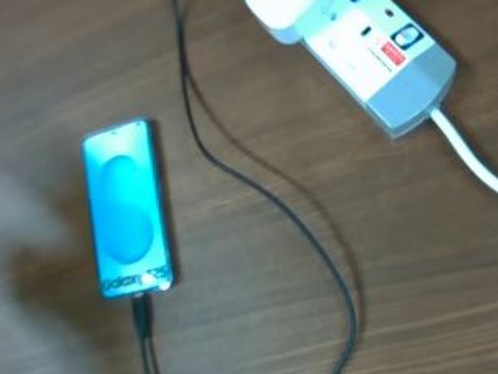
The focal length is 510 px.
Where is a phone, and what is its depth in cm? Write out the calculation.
Location: (118, 150)
Endpoints: (115, 127), (138, 293)
Size in the image = sqrt((138 - 115)^2 + (293 - 127)^2) = 168 px
Physical size: about 14.5 cm
Depth = focal length * physical size / size in the image = 510 * 14.5 / 168 = 44.0 cm
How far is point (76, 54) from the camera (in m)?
0.477
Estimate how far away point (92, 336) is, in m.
0.437
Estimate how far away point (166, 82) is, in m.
0.444
